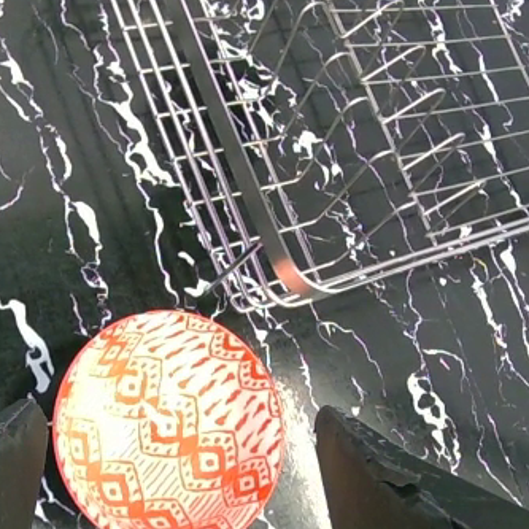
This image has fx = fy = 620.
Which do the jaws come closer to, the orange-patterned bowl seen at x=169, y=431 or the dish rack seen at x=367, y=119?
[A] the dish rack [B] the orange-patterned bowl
[B] the orange-patterned bowl
